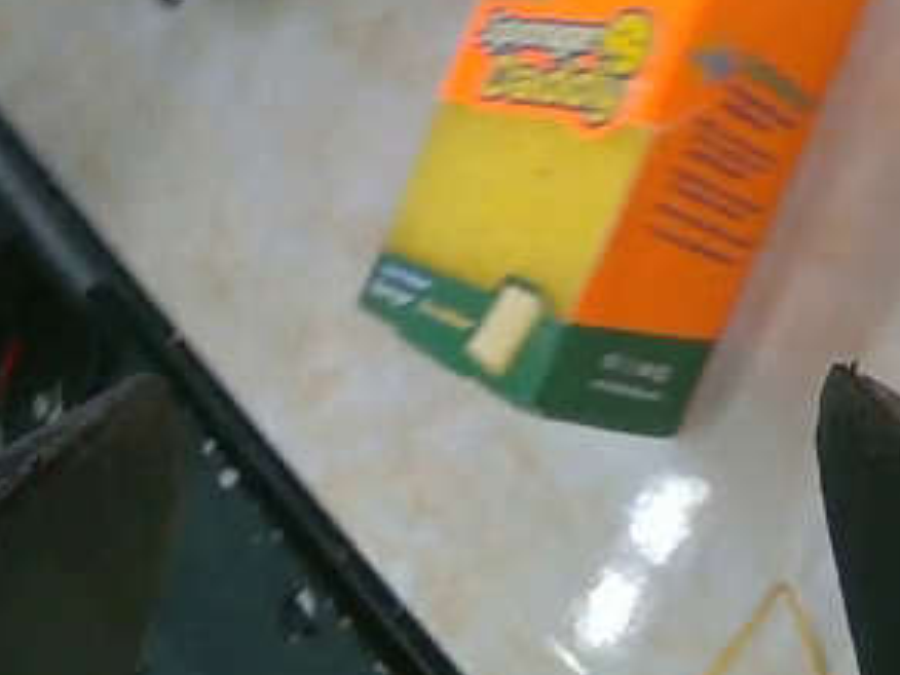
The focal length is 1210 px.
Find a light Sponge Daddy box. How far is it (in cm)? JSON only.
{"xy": [636, 81], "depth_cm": 28.6}
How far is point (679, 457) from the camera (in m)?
0.333
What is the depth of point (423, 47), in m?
0.441
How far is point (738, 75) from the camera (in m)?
0.295
